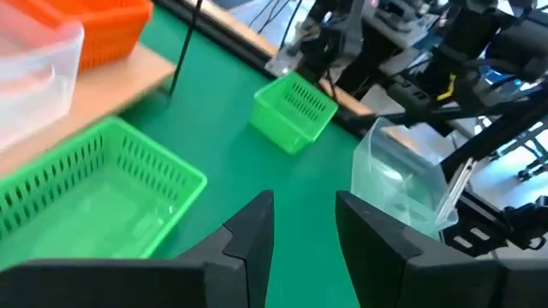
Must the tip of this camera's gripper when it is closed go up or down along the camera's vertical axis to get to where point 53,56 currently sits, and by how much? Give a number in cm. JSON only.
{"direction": "up", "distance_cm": 9.1}

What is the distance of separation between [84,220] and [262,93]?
28.8cm

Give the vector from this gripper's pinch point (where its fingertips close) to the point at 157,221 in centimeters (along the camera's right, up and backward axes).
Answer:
(-12.8, -4.5, -16.6)

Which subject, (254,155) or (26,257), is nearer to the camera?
(26,257)

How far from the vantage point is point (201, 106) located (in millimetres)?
423

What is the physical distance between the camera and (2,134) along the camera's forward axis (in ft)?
0.66

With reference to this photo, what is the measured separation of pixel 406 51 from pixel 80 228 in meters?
1.01

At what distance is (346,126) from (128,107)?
410 mm

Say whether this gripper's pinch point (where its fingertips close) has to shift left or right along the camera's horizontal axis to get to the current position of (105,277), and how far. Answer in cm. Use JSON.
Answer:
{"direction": "left", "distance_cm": 3.2}

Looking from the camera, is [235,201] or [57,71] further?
[235,201]

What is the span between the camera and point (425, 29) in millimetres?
1174

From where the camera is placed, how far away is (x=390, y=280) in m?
0.06

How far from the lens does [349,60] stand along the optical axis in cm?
52.1

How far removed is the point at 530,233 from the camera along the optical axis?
61.7cm

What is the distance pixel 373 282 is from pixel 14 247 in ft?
0.89

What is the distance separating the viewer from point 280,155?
0.44m

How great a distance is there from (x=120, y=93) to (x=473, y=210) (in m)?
0.71

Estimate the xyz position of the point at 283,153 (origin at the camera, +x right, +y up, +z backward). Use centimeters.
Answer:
(1.2, 0.5, -44.3)

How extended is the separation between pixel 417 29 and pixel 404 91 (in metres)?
0.82

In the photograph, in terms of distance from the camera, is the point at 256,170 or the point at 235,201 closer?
the point at 235,201

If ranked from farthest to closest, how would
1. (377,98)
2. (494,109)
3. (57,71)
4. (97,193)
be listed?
(377,98) > (494,109) > (97,193) > (57,71)

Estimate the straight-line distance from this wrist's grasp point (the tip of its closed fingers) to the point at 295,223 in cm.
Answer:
26.2

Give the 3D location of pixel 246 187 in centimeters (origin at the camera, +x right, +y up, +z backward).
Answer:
(-3.9, -4.1, -36.2)

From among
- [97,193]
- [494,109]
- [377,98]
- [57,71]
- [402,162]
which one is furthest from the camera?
[377,98]

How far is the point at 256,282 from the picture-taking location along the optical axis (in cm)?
7.7

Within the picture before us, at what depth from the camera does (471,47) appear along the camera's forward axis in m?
0.38

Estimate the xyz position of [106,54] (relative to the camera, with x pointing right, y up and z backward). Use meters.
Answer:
(-0.188, 0.114, -0.304)
